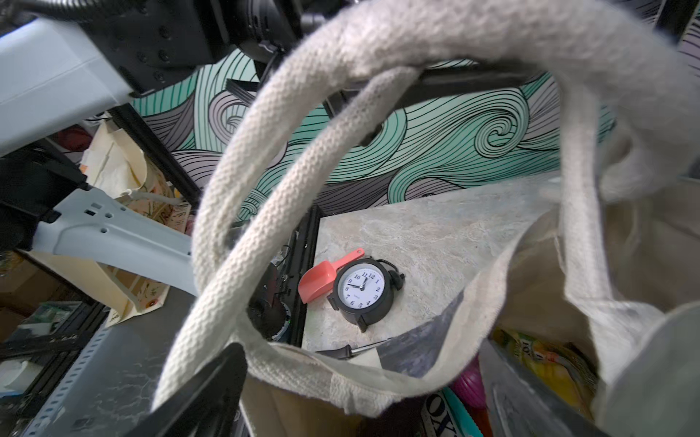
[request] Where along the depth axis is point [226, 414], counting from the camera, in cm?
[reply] 7.7
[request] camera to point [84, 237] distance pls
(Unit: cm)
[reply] 25.6
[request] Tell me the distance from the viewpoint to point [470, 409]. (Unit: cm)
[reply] 7.3
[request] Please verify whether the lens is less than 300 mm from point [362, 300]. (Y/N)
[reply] N
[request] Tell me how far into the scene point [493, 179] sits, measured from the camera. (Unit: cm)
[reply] 64.0
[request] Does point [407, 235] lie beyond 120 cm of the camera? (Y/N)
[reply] N
